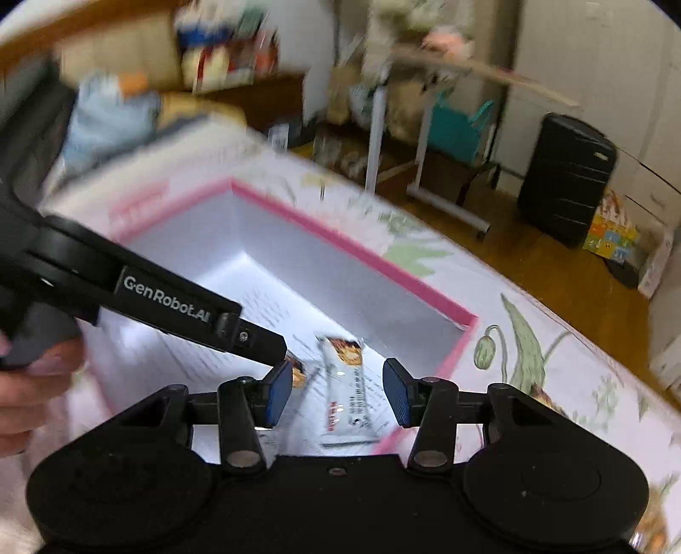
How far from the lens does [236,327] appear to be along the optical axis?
12.8cm

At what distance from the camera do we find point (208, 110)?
2.867 ft

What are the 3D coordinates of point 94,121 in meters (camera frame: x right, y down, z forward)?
(-0.689, -0.500, 0.609)

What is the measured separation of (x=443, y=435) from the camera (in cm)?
6.5

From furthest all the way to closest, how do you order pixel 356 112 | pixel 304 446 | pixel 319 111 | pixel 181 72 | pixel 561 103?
pixel 319 111 → pixel 356 112 → pixel 181 72 → pixel 561 103 → pixel 304 446

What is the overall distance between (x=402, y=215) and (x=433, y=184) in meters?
0.95

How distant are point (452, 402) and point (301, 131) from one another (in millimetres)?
1185

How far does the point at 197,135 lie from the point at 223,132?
0.08 m

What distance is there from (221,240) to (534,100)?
1.50 metres

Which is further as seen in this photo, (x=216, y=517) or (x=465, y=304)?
(x=465, y=304)

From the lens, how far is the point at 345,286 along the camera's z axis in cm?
28.5

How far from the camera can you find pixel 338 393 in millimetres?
252

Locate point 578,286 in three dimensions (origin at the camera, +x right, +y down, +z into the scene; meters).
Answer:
(0.990, -0.038, 1.023)

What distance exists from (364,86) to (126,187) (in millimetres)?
1272

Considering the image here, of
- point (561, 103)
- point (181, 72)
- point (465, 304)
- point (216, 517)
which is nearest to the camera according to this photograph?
point (216, 517)

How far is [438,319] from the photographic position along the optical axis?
22.3cm

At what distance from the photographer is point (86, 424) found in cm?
23.4

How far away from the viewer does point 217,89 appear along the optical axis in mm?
907

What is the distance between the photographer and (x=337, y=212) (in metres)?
0.48

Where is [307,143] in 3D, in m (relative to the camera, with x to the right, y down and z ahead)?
(-0.106, -0.584, 1.122)

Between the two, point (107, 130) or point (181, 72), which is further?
point (181, 72)

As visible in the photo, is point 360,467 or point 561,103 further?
point 561,103

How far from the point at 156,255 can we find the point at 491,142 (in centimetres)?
139.7
